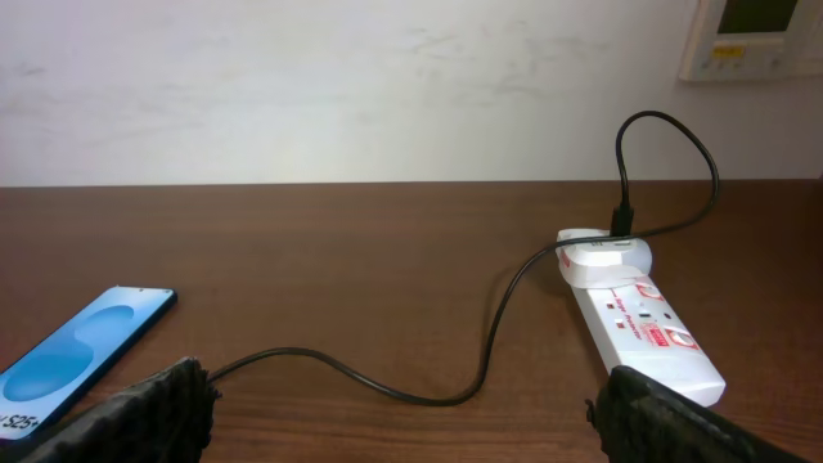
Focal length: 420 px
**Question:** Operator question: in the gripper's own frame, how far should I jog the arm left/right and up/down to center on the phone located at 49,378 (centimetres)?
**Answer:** 26.5 to the left; 15.5 down

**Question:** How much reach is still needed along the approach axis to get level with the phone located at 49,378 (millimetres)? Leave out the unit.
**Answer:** 158

